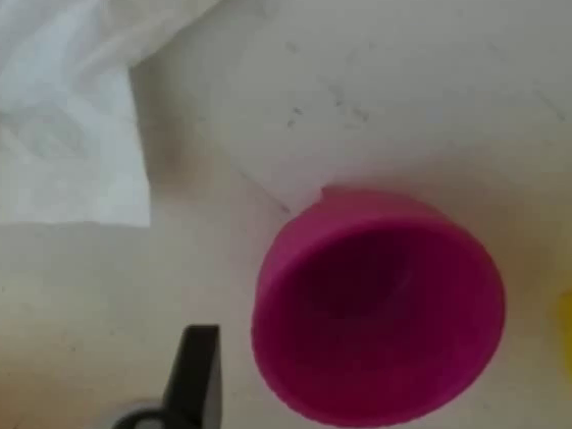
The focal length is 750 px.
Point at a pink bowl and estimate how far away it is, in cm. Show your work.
Pixel: (381, 295)
Endpoints: (256, 295), (502, 328)
Apparent size = √((502 − 256)² + (328 − 295)²) = 248 px
Physical size ≈ 6.1 cm
Depth = focal length × physical size / apparent size = 750 × 6.1 / 248 = 18.4 cm
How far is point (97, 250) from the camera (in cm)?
18.9
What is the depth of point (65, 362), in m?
0.205
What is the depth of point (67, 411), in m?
0.213
